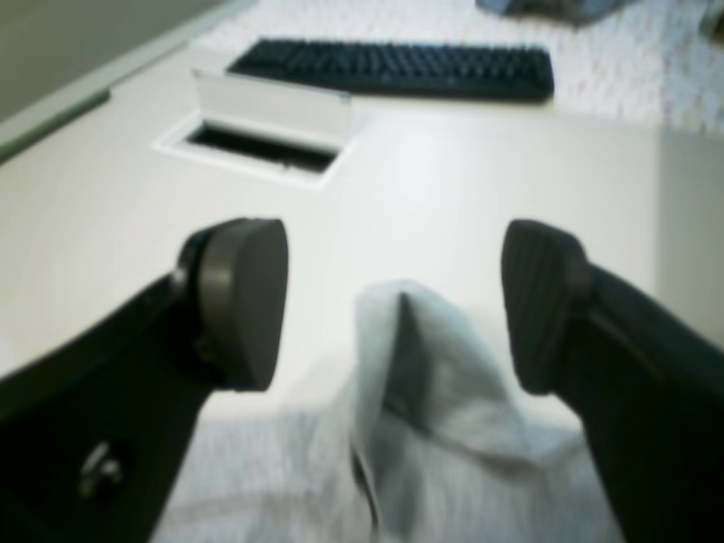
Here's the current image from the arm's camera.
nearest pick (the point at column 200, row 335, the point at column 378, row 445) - The point at column 200, row 335
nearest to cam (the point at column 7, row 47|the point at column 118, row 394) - The point at column 118, row 394
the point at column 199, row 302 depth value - 0.077 meters
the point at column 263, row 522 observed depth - 0.250 meters
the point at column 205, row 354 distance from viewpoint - 0.081 meters
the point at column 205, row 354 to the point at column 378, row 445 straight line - 0.205 meters
